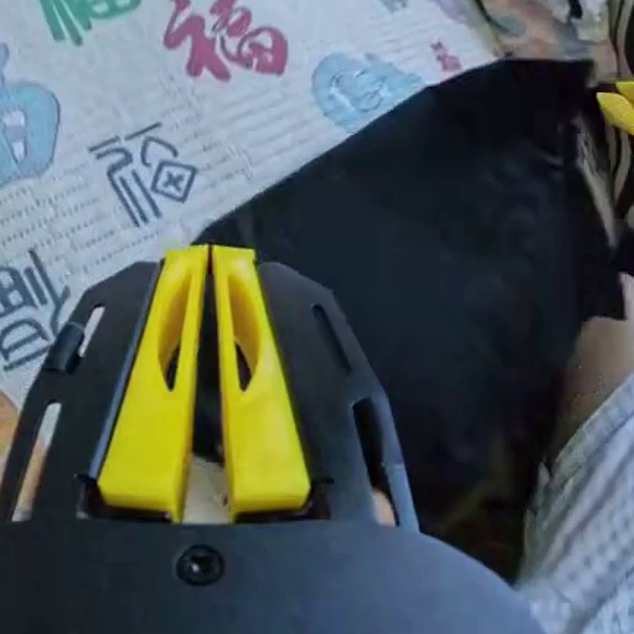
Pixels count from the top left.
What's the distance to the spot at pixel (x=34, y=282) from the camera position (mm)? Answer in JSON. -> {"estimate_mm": 217}
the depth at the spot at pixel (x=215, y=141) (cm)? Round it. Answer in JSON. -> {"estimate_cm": 28}
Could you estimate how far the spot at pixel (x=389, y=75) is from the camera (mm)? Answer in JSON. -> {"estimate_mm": 386}
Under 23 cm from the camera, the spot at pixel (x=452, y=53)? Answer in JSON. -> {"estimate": false}
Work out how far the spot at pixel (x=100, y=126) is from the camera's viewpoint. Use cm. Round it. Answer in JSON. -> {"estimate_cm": 24}
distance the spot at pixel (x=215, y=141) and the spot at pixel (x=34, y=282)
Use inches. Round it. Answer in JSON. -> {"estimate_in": 7}
